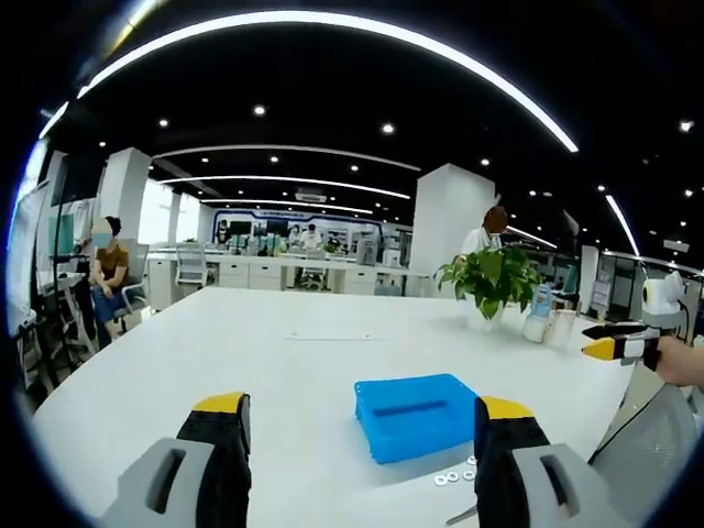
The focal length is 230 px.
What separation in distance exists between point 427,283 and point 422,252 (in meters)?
0.530

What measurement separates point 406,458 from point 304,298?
0.850 meters

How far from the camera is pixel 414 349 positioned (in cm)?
57.6

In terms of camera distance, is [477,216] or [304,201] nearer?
[477,216]

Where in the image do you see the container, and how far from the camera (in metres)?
[417,416], 0.305 metres

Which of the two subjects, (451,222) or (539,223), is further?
(539,223)

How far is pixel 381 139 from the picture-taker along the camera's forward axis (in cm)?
298.1

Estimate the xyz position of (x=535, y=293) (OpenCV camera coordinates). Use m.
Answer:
(0.601, 0.027, 0.660)

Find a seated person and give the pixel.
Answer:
(108, 275)

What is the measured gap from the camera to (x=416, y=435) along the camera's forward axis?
208mm

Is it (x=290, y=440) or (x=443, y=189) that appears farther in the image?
(x=443, y=189)

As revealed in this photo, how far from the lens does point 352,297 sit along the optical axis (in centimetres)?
112.1

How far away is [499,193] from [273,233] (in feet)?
16.885

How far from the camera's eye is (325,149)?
3346 mm

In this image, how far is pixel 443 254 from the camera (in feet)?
10.103

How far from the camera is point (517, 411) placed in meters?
0.078

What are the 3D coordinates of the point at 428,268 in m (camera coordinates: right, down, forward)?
(0.953, -0.249, 3.389)

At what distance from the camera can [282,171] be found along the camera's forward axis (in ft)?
14.471

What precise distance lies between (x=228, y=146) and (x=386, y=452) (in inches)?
170.00
